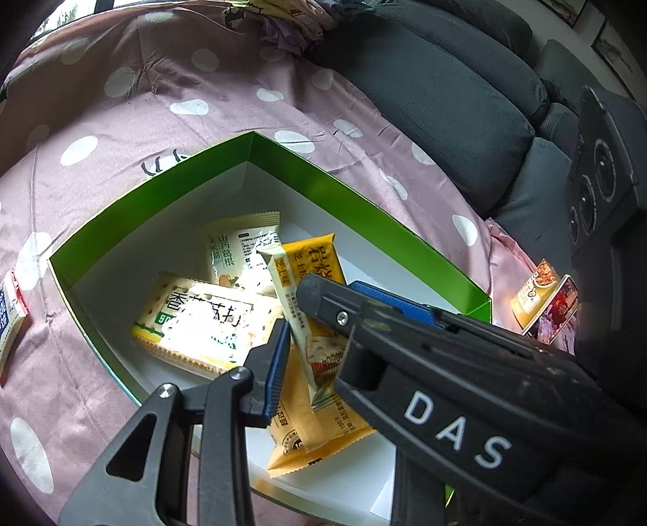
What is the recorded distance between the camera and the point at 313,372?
0.12 m

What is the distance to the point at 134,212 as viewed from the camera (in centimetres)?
13.5

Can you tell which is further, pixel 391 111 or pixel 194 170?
pixel 391 111

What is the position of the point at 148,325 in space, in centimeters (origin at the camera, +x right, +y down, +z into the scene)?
(-11.5, 3.9, 12.9)

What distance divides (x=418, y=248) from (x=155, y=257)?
22.6 centimetres

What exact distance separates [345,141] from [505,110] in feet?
1.58

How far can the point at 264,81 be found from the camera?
1.506 ft

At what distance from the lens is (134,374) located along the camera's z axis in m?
0.12

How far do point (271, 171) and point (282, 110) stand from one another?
0.28m

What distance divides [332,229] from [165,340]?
0.17m

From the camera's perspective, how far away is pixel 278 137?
35.8cm

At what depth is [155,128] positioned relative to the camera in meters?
0.26

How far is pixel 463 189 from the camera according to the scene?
1.749 ft

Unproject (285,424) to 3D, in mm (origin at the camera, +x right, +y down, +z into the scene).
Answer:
(-23, 93, 122)

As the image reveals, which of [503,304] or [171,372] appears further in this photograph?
[503,304]

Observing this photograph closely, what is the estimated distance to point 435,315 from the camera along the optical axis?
0.11m

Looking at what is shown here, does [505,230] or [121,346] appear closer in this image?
[121,346]

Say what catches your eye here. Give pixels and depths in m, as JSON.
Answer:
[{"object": "pale soda-cracker packet", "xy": [202, 320], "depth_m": 0.136}, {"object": "narrow cream packet", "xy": [291, 300], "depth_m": 0.122}, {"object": "white packet", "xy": [239, 251], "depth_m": 0.190}]
